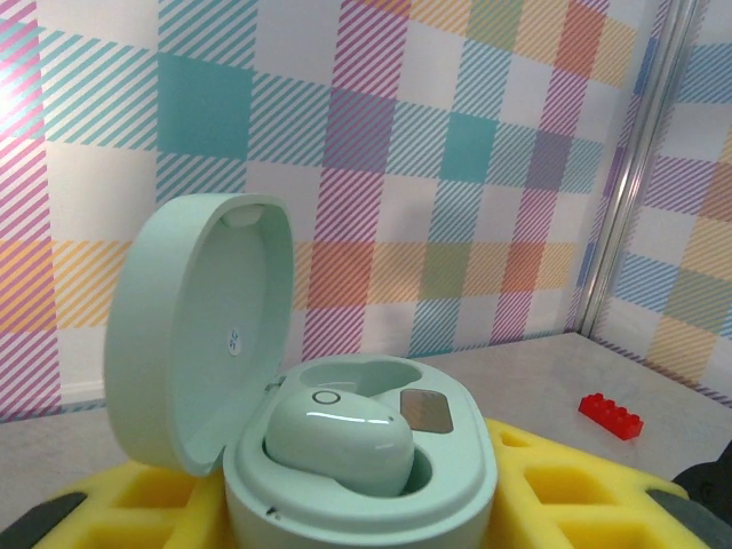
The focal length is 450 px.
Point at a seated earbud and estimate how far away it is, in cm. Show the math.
Location: (339, 435)
Endpoints: (272, 411), (411, 463)
Apparent span = √((411 − 272)² + (463 − 411)²) = 148 px
Real span ≈ 2.1 cm
Distance = focal length × real span / apparent span = 450 × 2.1 / 148 = 6.4 cm
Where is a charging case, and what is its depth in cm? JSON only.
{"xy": [199, 315], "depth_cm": 7.2}
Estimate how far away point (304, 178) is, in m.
0.51
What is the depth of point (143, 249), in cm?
5.4
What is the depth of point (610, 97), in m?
0.74
